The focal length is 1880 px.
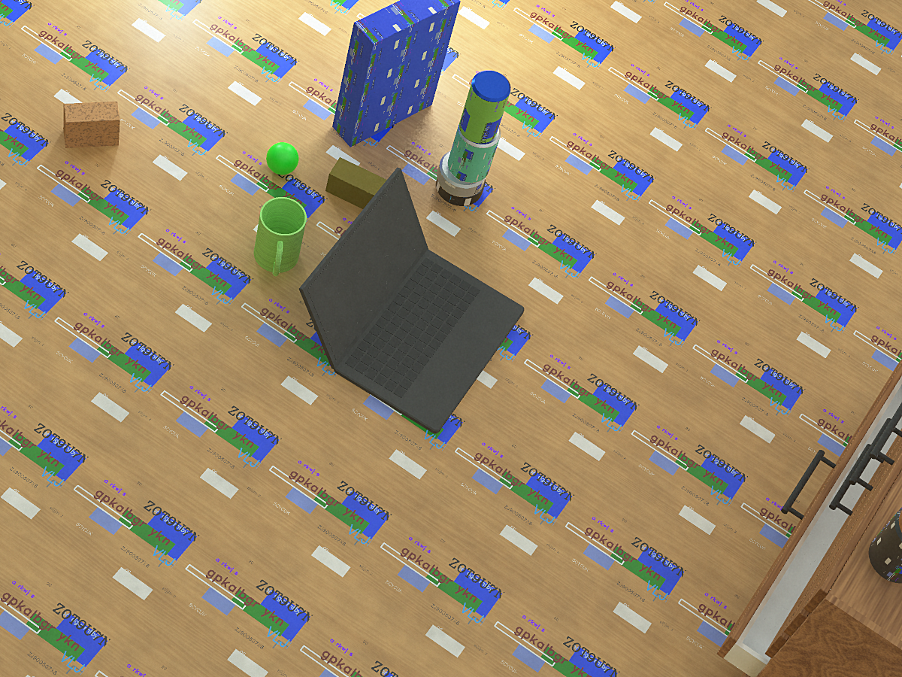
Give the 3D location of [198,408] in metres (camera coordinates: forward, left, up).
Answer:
(3.034, 0.408, -0.113)

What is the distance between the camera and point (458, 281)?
3237 mm

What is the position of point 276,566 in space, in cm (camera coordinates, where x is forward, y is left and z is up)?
(291.7, 27.0, -35.3)

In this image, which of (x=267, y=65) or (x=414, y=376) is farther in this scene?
(x=267, y=65)

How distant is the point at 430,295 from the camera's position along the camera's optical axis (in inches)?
126.45

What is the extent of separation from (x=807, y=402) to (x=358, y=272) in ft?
2.669

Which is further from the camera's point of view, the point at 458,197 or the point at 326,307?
the point at 458,197

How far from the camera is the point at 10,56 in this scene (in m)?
3.329

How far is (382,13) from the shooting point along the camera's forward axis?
315.7cm

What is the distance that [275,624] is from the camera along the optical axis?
9.405 feet

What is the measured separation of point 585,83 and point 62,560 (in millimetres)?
1354

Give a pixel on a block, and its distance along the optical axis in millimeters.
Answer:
[353, 183], 3257 millimeters

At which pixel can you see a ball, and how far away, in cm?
(282, 158), 325.8 cm

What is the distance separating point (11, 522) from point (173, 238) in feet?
1.927

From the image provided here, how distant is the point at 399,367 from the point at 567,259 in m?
0.395

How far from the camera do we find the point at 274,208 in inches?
124.38

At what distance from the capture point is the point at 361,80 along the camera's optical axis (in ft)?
10.528

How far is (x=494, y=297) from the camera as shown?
3.236 m
